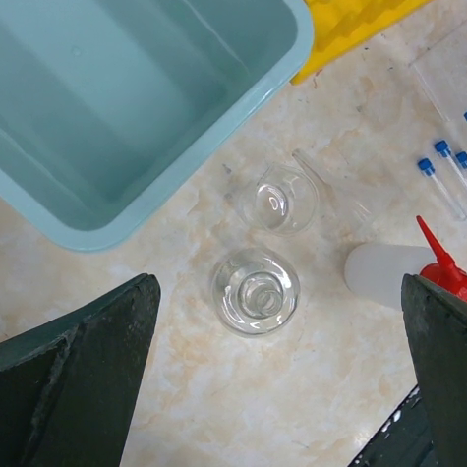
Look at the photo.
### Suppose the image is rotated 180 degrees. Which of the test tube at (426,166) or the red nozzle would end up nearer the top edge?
the red nozzle

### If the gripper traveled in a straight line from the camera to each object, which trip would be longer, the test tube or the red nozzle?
the test tube

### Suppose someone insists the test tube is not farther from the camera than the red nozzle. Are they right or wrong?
wrong

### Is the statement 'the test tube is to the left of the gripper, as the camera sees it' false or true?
false

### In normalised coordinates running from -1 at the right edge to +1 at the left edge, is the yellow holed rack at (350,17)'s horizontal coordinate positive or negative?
negative

